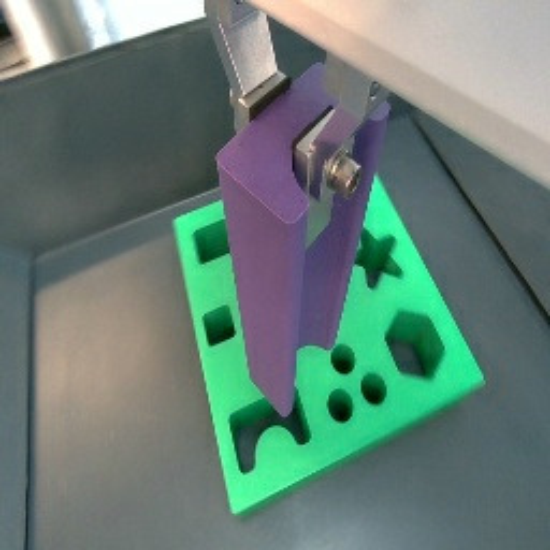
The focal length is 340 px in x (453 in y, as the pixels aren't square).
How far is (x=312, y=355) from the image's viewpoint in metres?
0.300

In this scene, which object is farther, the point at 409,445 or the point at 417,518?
the point at 409,445

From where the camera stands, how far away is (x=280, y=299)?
141 mm

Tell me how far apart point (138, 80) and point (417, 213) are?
1.135ft

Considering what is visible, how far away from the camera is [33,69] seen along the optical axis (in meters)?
0.319

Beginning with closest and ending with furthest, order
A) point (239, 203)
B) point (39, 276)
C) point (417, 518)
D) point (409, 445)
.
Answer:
1. point (239, 203)
2. point (417, 518)
3. point (409, 445)
4. point (39, 276)

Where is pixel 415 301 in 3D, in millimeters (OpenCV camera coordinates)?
(139, 19, 317)

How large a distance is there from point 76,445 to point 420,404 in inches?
12.56

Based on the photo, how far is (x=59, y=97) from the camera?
0.332m

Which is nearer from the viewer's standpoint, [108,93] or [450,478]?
[450,478]

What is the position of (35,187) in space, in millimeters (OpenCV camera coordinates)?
(-258, -72, 367)

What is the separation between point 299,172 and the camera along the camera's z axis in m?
0.116

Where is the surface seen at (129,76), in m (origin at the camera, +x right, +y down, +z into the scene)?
(-0.145, -0.156, 0.348)

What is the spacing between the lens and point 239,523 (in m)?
0.293

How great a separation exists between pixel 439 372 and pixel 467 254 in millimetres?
158

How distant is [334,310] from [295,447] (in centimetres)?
11.0

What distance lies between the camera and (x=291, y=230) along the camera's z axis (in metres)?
0.108

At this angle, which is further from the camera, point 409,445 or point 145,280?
point 145,280

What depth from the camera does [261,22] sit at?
0.115 m

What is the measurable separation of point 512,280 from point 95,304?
477mm

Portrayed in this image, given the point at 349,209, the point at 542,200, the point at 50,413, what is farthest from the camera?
the point at 542,200

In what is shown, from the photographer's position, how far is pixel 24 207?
1.225ft

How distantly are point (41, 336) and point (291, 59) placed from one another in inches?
14.51
